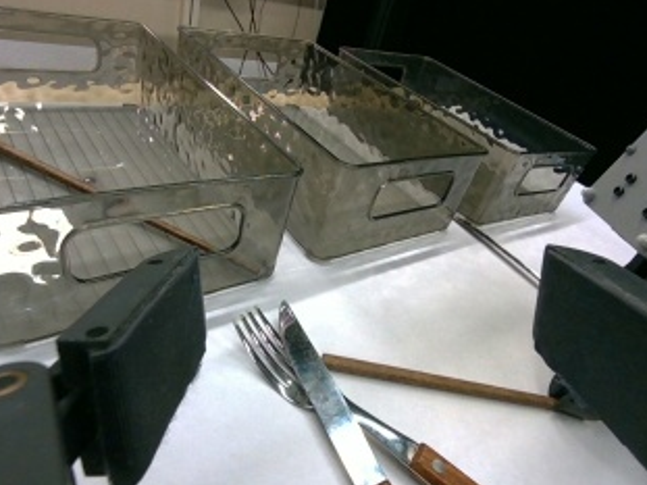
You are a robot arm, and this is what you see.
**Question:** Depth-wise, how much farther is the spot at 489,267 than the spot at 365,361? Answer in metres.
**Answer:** 0.119 metres

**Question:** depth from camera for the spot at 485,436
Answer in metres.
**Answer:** 0.230 metres

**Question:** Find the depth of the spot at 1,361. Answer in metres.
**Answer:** 0.197 metres

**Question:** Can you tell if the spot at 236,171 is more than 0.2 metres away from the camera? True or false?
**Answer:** true

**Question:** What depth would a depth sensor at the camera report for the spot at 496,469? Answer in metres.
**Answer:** 0.215 metres

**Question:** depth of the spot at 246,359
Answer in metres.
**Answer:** 0.231 metres

